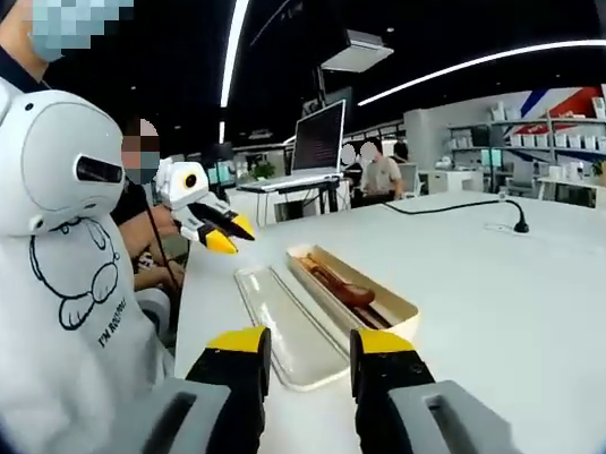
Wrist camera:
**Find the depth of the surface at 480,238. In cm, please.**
36 centimeters.

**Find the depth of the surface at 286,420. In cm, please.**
11 centimeters.

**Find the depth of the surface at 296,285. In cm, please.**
30 centimeters.

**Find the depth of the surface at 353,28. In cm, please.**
228 centimeters.

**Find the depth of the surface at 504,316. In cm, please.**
15 centimeters.

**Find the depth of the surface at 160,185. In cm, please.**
34 centimeters.

